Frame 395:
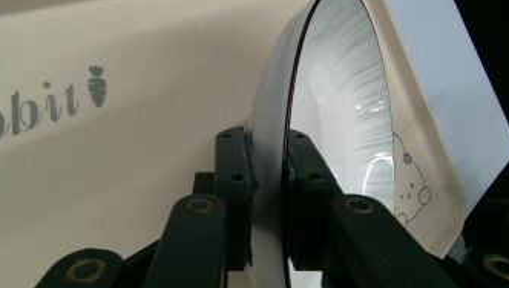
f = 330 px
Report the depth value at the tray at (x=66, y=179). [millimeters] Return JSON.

{"estimate_mm": 140}

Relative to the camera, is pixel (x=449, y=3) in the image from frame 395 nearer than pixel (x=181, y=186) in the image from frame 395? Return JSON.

{"estimate": false}

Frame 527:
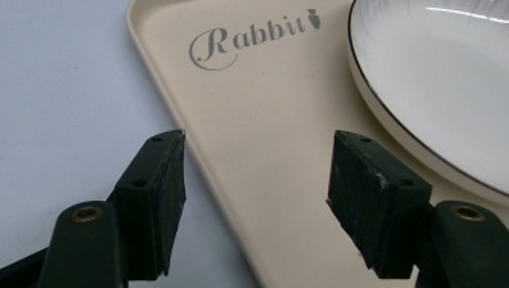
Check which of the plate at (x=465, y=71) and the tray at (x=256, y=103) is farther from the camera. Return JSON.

{"estimate": "plate"}

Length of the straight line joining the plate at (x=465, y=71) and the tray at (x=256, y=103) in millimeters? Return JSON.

{"estimate_mm": 156}

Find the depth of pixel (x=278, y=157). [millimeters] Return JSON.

{"estimate_mm": 171}

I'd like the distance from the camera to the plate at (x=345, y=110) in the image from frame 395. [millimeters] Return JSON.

{"estimate_mm": 199}

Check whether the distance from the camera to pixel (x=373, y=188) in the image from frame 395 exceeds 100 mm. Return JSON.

{"estimate": true}

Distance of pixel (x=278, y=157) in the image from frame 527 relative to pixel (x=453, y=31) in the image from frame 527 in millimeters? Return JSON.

{"estimate_mm": 185}

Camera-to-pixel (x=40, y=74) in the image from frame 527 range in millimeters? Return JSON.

{"estimate_mm": 170}

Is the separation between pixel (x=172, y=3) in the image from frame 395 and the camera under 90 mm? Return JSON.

{"estimate": false}

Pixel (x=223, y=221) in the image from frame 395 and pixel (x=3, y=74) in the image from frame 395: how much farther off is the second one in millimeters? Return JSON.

{"estimate_mm": 65}

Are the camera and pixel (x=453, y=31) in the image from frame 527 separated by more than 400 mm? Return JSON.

{"estimate": false}

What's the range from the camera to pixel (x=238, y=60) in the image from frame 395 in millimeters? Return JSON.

{"estimate_mm": 206}

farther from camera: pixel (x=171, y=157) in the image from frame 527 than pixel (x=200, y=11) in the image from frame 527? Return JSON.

{"estimate": false}

